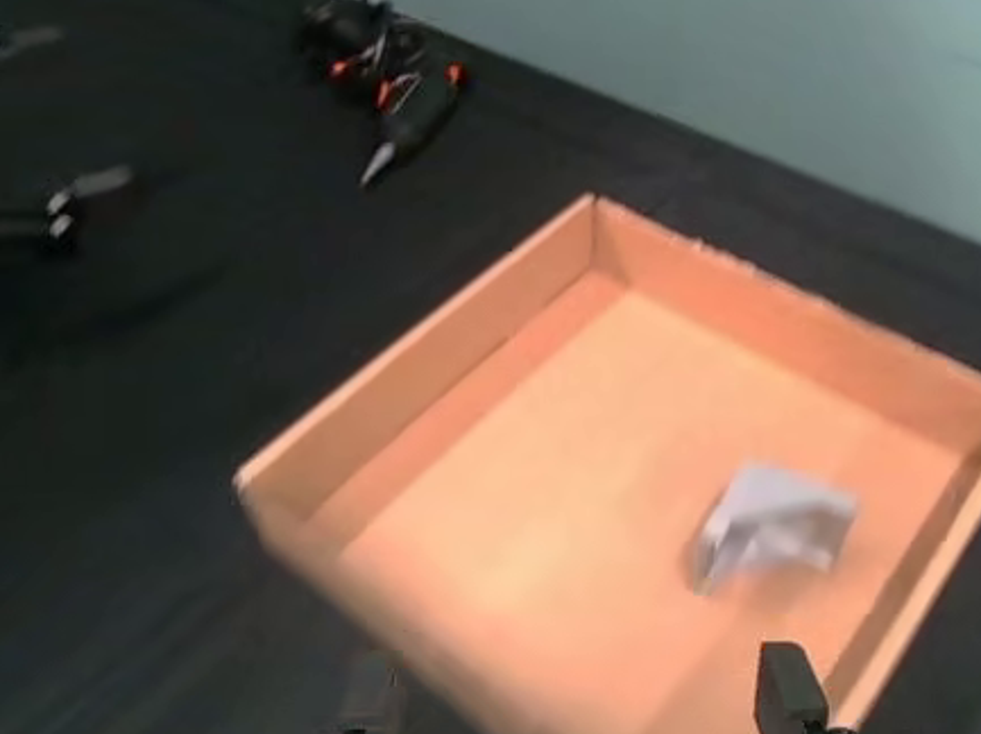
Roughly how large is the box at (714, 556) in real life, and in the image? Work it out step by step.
Physical size: about 20.2 cm
Edge pixels: (375, 359), (897, 663)
Apparent size = sqrt((897 - 375)^2 + (663 - 359)^2) = 604 px
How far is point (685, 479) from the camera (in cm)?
34.3
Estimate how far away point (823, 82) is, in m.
0.74
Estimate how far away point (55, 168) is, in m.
0.50
